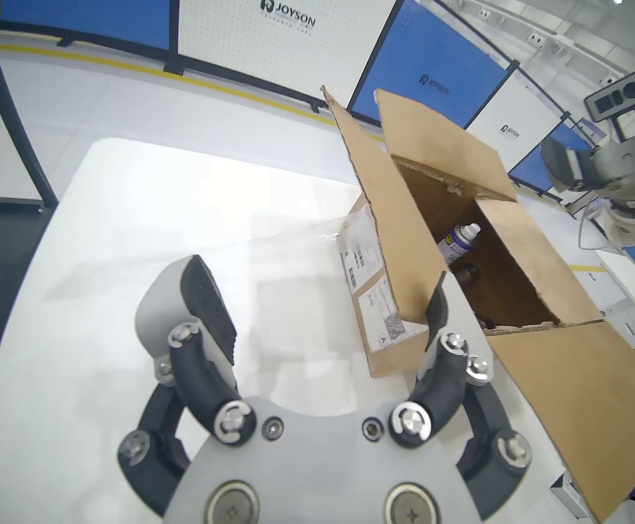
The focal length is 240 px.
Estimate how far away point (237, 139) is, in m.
1.567
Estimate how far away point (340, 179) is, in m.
1.782
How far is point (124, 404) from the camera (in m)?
0.195
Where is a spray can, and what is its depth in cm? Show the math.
Position in the image: (457, 242)
Edge pixels: (452, 229), (467, 251)
Size in pixels = sqrt((467 - 452)^2 + (251 - 229)^2) = 27 px
Actual size ≈ 4.3 cm
Distance from the camera = focal length * actual size / size in pixels = 240 * 4.3 / 27 = 38.2 cm
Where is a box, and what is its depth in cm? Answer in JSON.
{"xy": [437, 179], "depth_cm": 33.9}
